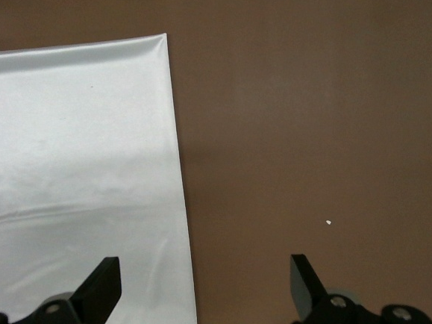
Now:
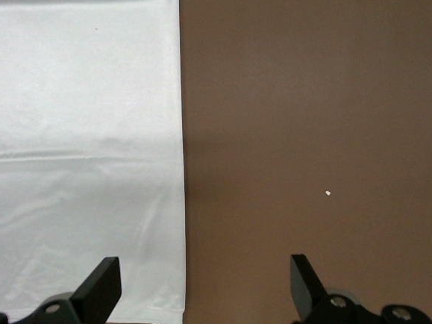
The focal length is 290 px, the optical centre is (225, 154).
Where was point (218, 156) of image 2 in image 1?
[219, 196]
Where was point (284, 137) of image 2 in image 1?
[280, 173]
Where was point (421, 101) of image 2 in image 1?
[407, 127]
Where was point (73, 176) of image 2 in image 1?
[78, 229]
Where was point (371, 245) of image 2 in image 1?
[376, 270]
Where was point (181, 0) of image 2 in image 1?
[170, 53]
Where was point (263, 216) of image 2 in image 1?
[268, 251]
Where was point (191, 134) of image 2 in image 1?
[190, 178]
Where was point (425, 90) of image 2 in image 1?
[409, 116]
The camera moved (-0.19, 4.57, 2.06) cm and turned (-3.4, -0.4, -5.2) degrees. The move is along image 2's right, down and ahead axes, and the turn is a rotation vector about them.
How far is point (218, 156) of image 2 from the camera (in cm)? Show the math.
Match in image 1: (219, 196)
Lens distortion: small
Without the rotation = (219, 196) rotated by (3.4, 0.4, 5.2) degrees = (218, 178)
Parallax in y = 178 - 156 = 22 px
Pixels from centre = 178 - 154 = 24 px
Depth = (focal length · move down - pixels from centre · move ahead) / parallax = (290 · 4.57 - 24 · 2.06) / 22 = (1325.3 - 49.44) / 22 = 1275.86 / 22 = 58.0 cm
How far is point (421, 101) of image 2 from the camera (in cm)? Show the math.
Match in image 1: (407, 127)
Lens distortion: small
Without the rotation = (407, 127) rotated by (3.4, 0.4, 5.2) degrees = (413, 126)
Parallax in y = 126 - 101 = 25 px
Pixels from centre = 126 - 154 = -28 px
Depth = (focal length · move down - pixels from centre · move ahead) / parallax = (290 · 4.57 - (-28) · 2.06) / 25 = (1325.3 - (-57.68)) / 25 = 1382.98 / 25 = 55.3 cm
